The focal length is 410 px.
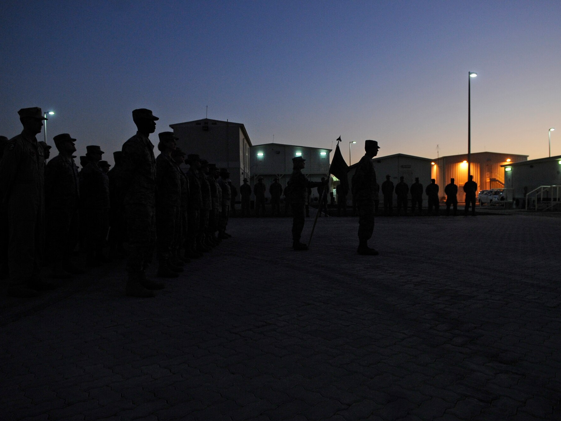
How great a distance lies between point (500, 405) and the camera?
2.45 meters

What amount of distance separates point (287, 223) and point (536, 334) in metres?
14.3

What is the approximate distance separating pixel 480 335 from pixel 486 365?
71 cm

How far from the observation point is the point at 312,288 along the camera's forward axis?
5.56 m

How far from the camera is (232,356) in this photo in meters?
3.21

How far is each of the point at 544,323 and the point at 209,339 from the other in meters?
3.25

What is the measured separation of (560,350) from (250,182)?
4349 centimetres

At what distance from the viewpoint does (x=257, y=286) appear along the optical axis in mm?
5713

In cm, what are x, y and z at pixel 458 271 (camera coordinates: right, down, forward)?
(292, 100, 665)

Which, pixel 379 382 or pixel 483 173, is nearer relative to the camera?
pixel 379 382

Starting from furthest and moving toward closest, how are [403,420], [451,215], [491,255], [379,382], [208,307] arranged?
[451,215], [491,255], [208,307], [379,382], [403,420]

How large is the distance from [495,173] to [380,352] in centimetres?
5163

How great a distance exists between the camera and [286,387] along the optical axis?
269 cm

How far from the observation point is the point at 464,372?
2.91 meters

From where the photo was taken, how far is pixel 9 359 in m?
3.15

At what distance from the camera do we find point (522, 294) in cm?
515

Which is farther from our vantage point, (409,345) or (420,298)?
(420,298)

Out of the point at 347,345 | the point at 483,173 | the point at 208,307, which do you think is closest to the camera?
the point at 347,345

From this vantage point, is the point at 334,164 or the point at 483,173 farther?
the point at 483,173

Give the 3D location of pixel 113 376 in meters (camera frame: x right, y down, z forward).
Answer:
(-1.18, 1.17, 2.85)

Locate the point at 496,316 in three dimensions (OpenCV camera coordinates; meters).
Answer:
(2.24, 1.10, 4.23)

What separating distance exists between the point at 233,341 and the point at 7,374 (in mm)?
1675

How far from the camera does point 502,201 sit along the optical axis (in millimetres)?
37279
